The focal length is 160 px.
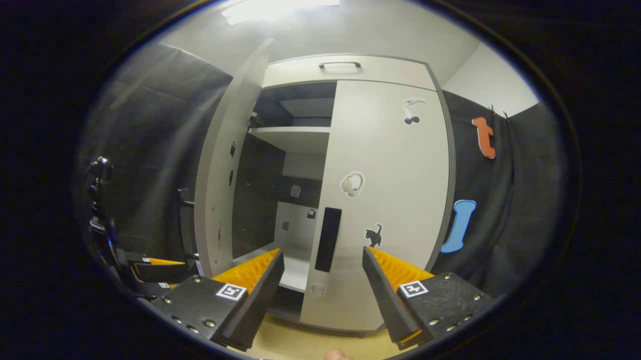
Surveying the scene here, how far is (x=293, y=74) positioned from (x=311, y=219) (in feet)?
2.021

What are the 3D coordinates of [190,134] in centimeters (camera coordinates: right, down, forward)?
(-61.3, -26.1, 53.4)

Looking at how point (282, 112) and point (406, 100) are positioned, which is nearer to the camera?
point (406, 100)

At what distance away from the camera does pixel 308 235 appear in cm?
66.6

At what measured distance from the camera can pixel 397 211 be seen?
0.907 feet

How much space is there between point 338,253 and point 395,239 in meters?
0.119

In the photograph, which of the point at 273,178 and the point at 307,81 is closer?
the point at 307,81

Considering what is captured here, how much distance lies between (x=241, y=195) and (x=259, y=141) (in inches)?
7.66

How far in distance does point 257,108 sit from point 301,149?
0.232 m

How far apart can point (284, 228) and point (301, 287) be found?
380 millimetres

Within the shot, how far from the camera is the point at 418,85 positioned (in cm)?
27.0

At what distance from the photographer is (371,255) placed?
12.7 cm

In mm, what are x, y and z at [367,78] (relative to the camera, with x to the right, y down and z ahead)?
(113, -293, 304)

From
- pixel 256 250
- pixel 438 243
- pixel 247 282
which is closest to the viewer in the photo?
pixel 247 282

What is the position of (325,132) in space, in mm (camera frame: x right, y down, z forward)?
(9, -124, 327)

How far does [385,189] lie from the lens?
0.936 feet

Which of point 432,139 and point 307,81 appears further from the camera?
point 307,81

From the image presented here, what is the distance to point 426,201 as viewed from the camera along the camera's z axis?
0.857 feet

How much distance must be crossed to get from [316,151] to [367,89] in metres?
0.304

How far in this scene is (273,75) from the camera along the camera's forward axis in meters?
0.372

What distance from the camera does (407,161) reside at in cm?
27.6

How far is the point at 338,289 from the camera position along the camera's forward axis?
11.53 inches

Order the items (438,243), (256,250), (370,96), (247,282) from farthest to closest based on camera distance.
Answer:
(256,250), (370,96), (438,243), (247,282)
